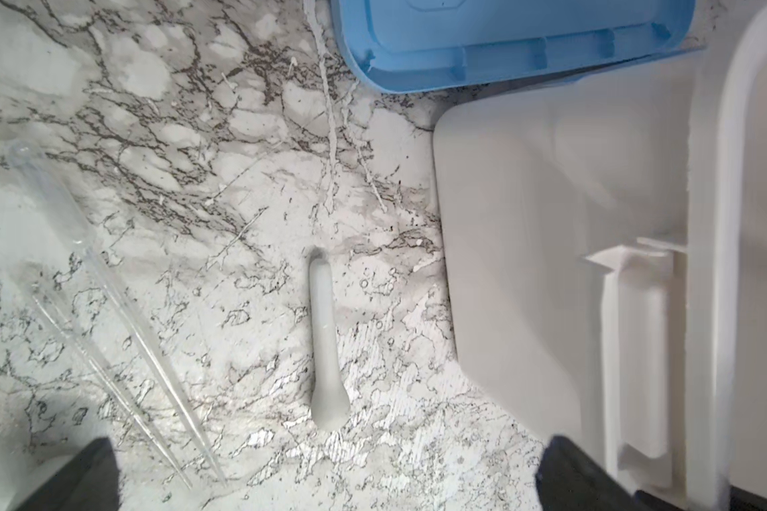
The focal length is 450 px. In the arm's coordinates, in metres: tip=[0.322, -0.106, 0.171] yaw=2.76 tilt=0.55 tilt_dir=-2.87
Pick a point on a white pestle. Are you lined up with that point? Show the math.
White pestle: at (324, 346)
Where the gripper would land: (184, 268)
Error right in the picture ≈ 0.077 m
Error up in the picture ≈ -0.051 m
Picture right, in the arm's axes = (cos(yaw), sin(yaw)) = (cos(2.76), sin(2.76)) = (-0.928, 0.372)
Picture up, in the arm's axes = (-sin(yaw), cos(yaw)) = (-0.372, -0.928)
Move = error right · picture right + error up · picture up = 0.077 · (-0.928, 0.372) + (-0.051) · (-0.372, -0.928) = (-0.052, 0.076) m
Goal = tip + move = (0.322, -0.106) + (-0.052, 0.076) = (0.270, -0.030) m
Distance to move = √((-0.052)² + 0.076²) = 0.092 m
Lined up (within 0.02 m)? 0.092 ≥ 0.02, so no
